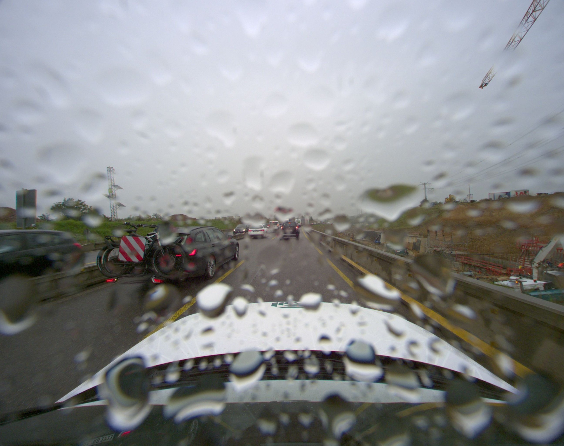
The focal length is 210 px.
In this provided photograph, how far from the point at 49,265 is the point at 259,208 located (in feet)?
56.0

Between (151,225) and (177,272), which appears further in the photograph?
(177,272)

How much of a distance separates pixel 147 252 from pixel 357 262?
18.2 ft

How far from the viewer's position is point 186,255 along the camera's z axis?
15.3ft

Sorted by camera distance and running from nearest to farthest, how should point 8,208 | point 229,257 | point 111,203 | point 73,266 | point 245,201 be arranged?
point 73,266 < point 229,257 < point 245,201 < point 8,208 < point 111,203

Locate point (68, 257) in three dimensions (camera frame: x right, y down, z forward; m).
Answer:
(-3.73, 0.60, 3.62)

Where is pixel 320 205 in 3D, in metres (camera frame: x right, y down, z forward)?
(10.34, -4.90, 63.67)

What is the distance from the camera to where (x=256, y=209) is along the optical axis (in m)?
20.4

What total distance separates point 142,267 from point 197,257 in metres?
1.06

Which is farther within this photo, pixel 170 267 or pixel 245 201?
pixel 245 201

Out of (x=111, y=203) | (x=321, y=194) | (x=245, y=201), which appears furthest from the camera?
(x=321, y=194)

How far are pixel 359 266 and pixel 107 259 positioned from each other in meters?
6.20

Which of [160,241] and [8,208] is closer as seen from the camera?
[160,241]

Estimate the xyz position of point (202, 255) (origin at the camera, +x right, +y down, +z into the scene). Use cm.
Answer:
(-207, 84, 524)

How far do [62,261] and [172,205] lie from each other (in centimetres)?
191

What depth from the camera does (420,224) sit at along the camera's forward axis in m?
75.6

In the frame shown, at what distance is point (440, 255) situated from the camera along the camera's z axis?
171 ft

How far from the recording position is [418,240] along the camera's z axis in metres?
64.5

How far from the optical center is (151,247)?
13.7 feet

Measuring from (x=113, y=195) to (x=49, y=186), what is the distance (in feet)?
145

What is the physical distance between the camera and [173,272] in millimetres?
4452

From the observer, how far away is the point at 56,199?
3.55m

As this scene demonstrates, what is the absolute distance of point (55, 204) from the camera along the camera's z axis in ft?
11.6
